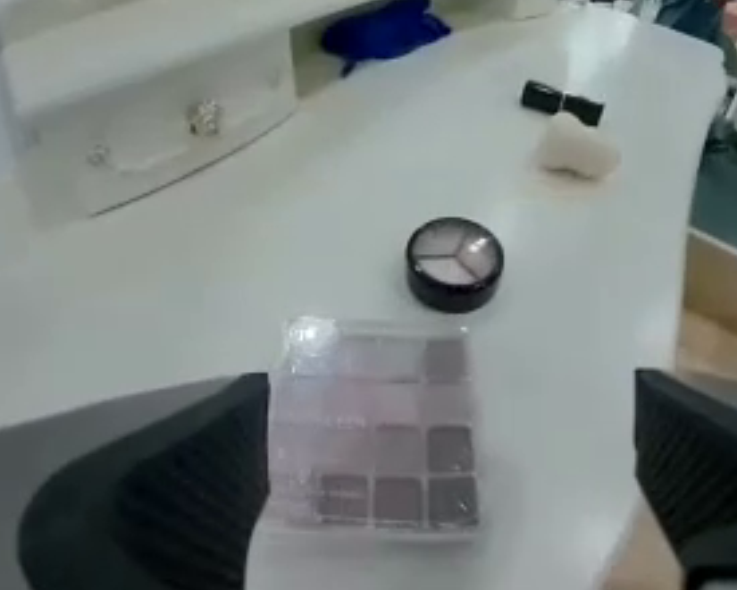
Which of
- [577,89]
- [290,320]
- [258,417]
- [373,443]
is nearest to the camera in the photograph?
[258,417]

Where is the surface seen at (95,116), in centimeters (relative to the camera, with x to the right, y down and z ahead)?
(-15.2, -8.5, 19.2)

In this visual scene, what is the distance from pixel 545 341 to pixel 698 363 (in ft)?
0.791

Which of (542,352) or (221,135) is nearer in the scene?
(542,352)

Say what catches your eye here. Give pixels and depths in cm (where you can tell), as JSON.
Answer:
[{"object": "clear eyeshadow palette", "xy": [373, 427]}, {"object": "black lipstick", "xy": [561, 100], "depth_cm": 28.7}, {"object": "round compact", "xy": [451, 264], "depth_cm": 19.1}]

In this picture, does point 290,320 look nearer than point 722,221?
Yes

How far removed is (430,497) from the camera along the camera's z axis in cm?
15.1

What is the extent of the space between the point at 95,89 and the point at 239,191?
0.103 metres

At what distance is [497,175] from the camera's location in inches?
10.03

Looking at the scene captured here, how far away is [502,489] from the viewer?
15.1 cm

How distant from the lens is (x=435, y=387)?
0.176 meters

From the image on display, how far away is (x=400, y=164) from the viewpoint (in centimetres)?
26.4

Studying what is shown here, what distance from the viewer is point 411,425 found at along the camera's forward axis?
0.552 feet

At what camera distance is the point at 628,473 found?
14.5cm

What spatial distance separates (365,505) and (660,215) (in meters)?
0.244

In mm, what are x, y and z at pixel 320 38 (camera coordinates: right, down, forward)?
(-62, -265, 376)

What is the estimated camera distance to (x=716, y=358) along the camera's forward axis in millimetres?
298
